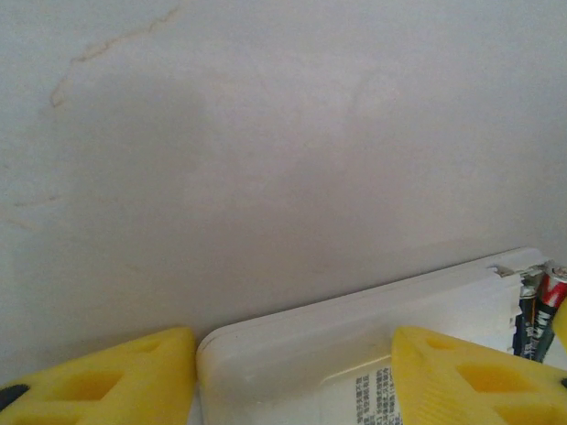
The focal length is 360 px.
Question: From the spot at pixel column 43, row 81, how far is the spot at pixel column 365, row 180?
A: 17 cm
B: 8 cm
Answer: B

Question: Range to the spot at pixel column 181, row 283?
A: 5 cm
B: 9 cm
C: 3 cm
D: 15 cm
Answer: B

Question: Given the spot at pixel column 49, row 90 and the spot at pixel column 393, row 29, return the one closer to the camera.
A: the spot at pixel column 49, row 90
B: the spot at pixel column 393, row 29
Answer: A

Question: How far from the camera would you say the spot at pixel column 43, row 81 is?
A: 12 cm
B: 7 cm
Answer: B

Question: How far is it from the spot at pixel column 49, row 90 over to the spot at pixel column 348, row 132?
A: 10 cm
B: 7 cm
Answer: B

